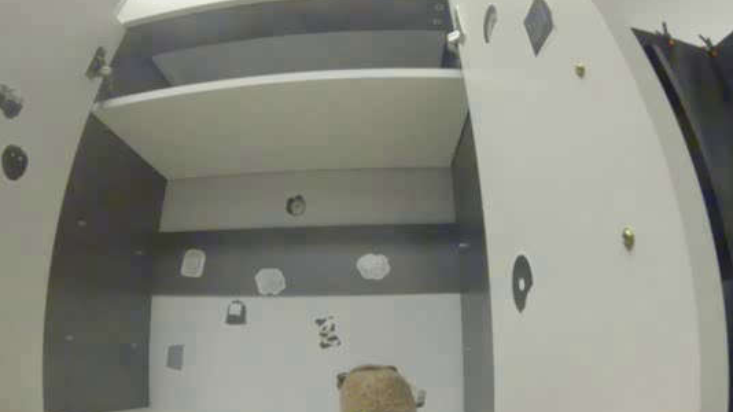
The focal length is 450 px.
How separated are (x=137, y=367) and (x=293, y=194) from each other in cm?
40.0

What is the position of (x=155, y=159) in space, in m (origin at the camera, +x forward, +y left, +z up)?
(0.655, 0.340, 0.096)

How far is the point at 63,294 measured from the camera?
412mm

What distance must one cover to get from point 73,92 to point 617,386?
0.598 metres

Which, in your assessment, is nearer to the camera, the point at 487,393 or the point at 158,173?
the point at 487,393

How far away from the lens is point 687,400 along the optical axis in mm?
100

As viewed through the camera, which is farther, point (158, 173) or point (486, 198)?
point (158, 173)

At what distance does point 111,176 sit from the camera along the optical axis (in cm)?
55.1

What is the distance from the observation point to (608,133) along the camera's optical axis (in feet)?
0.555

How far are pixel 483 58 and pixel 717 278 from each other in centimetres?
32.2

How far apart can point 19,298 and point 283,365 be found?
1.274ft

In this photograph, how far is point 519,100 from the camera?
0.287 metres

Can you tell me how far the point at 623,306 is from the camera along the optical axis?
0.498ft

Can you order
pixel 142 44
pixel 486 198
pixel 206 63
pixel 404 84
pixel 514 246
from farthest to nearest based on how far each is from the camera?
pixel 206 63
pixel 142 44
pixel 404 84
pixel 486 198
pixel 514 246

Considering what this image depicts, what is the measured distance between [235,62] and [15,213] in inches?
17.47

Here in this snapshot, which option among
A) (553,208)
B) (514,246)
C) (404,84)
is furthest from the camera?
(404,84)

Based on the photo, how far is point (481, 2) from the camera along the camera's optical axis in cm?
36.9

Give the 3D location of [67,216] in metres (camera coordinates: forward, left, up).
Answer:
(0.439, 0.356, 0.002)

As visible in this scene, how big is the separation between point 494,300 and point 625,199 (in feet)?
0.697

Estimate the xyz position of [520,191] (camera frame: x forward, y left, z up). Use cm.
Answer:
(29.2, -10.7, 1.4)

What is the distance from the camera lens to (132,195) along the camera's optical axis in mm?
608

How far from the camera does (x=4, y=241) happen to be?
317mm

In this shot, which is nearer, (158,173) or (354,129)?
(354,129)
